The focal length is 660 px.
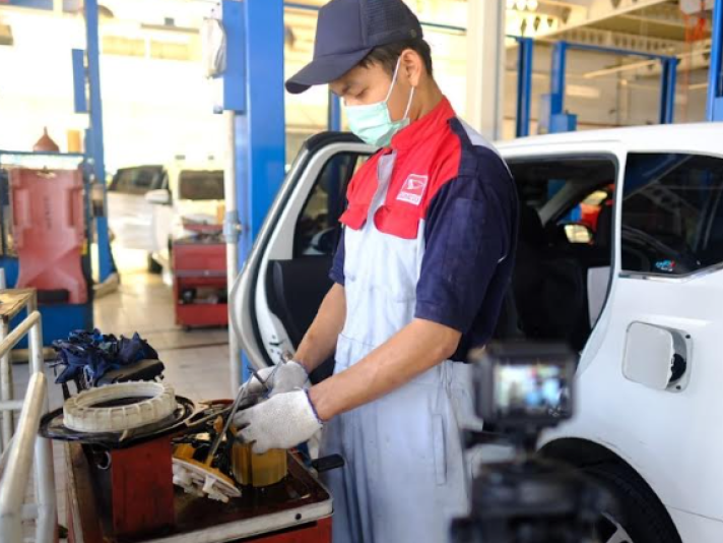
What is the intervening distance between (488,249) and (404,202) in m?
0.24

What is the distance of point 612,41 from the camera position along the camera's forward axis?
13044 mm

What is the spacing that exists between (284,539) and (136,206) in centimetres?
1019

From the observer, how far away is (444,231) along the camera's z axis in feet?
4.62

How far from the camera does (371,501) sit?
1.64m

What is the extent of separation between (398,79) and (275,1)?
1.87 metres

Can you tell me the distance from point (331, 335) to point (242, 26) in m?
1.97

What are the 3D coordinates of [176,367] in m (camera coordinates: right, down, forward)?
(-1.62, 0.84, 5.81)

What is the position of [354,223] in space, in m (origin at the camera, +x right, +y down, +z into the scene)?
(-0.02, -0.12, 1.67)

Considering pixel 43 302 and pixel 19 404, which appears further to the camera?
pixel 43 302

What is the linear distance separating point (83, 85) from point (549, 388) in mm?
8357

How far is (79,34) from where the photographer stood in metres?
8.51

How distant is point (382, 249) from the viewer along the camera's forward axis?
1564mm

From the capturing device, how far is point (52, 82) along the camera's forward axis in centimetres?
1175

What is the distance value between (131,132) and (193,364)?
8.88 m

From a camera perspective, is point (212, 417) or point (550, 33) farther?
point (550, 33)

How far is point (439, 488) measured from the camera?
5.18 feet

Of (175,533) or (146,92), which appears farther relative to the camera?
(146,92)

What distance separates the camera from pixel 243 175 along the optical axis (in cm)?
339

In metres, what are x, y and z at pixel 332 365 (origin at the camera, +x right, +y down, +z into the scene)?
(-0.12, 0.41, 2.85)

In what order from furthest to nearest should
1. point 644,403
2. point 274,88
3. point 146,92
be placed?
point 146,92
point 274,88
point 644,403

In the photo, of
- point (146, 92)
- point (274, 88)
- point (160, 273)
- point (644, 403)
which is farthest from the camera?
point (146, 92)

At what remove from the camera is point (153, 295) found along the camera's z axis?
9.17m
